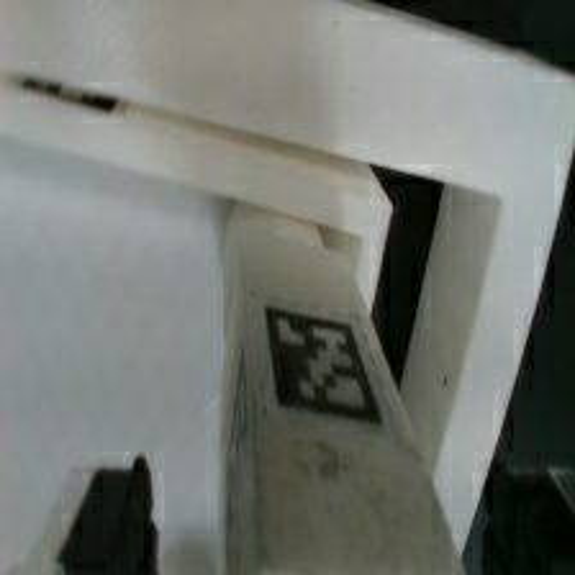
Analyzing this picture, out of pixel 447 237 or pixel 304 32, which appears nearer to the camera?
pixel 304 32

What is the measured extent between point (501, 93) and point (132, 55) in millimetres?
91

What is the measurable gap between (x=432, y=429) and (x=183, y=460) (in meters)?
0.09

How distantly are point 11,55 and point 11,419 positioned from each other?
0.08 m

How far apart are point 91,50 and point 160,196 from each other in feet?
0.13

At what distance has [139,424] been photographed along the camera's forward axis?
0.475 feet

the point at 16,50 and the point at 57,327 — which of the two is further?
the point at 57,327

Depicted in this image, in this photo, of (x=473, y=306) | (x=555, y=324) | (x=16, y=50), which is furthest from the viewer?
(x=555, y=324)

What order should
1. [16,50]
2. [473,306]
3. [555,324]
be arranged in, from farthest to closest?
[555,324] → [473,306] → [16,50]

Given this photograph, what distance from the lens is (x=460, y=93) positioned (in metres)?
0.10

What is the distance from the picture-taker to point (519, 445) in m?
0.18

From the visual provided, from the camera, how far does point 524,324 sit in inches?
4.93

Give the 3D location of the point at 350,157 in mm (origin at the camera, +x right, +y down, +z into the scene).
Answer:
(15, -18, 104)

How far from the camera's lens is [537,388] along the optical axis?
6.72 inches

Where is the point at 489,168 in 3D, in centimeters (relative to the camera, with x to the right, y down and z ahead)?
(5.4, -1.8, 11.1)

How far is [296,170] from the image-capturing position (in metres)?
0.10

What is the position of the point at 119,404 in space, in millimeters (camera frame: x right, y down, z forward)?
(-60, 24, 141)

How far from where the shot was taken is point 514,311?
124 mm

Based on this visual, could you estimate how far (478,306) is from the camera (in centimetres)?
12.2

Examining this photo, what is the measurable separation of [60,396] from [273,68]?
0.10 metres

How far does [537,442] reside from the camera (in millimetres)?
179

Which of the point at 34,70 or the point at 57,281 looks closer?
the point at 34,70

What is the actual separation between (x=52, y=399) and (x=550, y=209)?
160 millimetres
